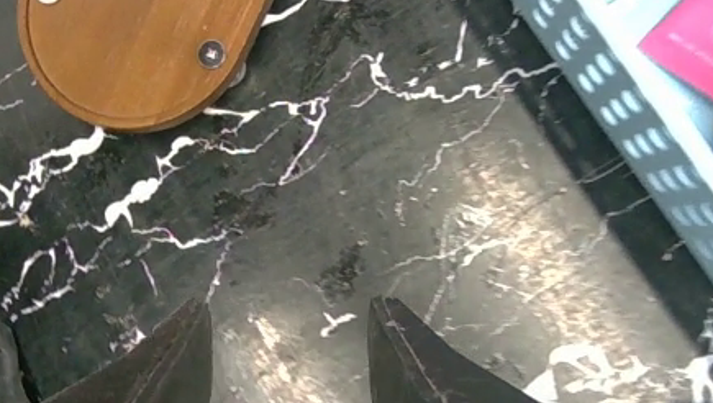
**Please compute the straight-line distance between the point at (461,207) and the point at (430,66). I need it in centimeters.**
About 6.0 centimeters.

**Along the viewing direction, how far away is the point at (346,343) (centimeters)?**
About 29.5 centimeters.

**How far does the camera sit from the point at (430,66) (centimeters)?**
About 30.1 centimeters.

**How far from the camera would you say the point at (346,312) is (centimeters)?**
About 29.6 centimeters.

